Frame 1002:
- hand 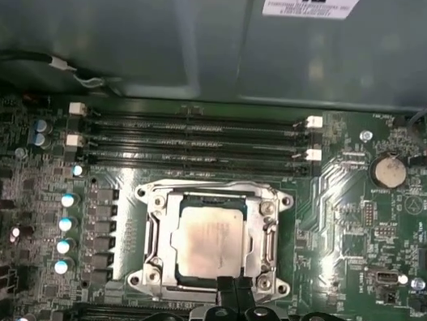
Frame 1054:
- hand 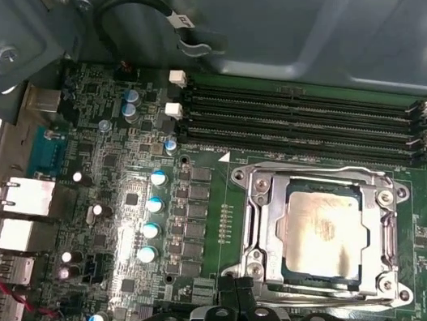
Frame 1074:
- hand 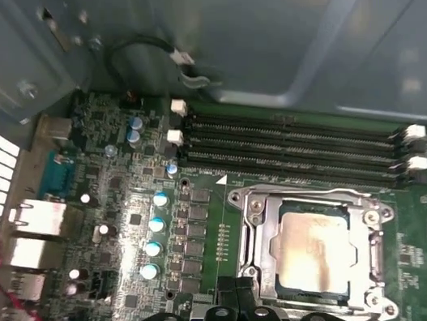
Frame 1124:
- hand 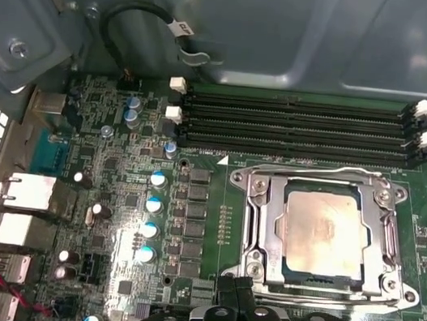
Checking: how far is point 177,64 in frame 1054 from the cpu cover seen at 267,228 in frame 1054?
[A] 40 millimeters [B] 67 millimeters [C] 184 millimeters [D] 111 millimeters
D

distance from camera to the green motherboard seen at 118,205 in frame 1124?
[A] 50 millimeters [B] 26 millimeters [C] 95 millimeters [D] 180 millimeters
D

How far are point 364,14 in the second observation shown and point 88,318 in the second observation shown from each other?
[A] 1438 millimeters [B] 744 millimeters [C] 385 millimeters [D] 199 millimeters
D

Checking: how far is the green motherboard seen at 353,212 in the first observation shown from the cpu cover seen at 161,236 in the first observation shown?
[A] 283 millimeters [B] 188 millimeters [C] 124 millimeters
C

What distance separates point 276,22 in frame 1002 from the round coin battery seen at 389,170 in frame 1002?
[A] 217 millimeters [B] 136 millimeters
B

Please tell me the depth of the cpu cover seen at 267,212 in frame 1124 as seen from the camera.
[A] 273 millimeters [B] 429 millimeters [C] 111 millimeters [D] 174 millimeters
D

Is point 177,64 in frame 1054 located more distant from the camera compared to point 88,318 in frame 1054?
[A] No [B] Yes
B

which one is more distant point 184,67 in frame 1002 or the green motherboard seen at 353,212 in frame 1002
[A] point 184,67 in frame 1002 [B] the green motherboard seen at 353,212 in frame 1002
B

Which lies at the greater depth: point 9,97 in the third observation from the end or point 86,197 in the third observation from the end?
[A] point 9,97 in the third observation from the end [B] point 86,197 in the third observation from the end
B

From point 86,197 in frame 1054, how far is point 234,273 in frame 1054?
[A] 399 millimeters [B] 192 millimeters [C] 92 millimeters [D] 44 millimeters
C

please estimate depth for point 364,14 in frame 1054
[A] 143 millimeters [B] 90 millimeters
A

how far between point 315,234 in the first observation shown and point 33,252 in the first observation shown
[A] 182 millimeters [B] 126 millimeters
A

